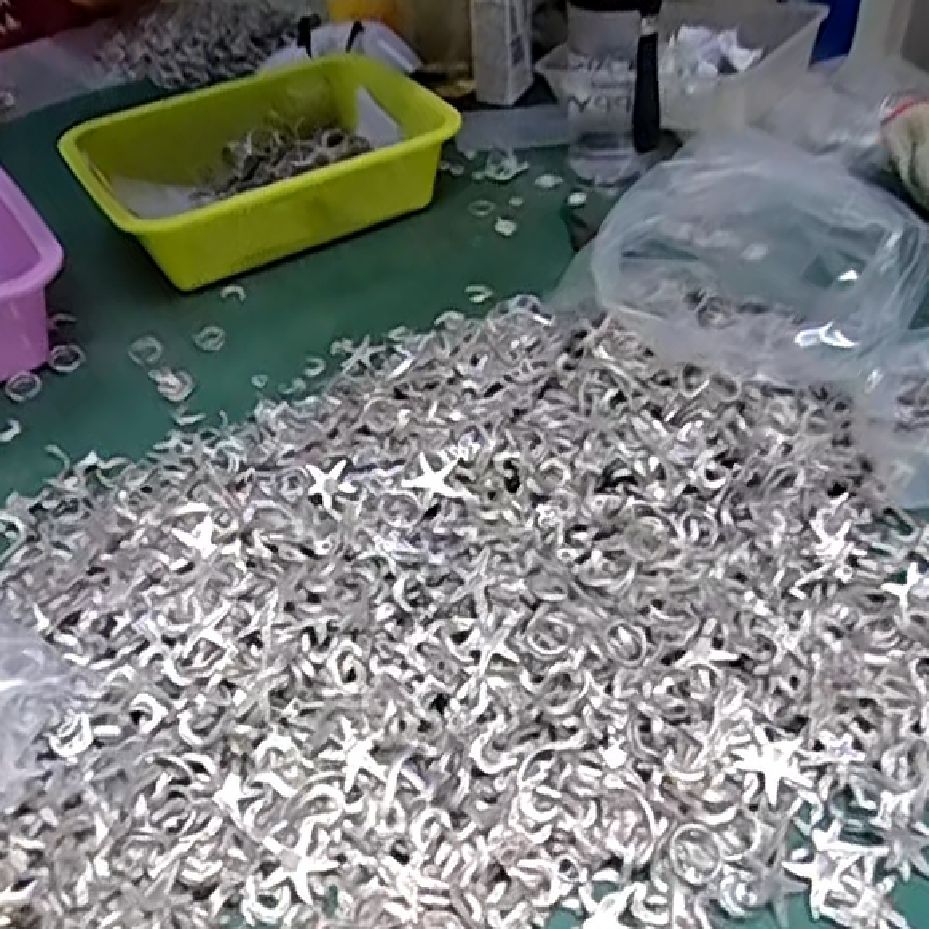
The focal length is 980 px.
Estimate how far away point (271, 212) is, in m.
0.730
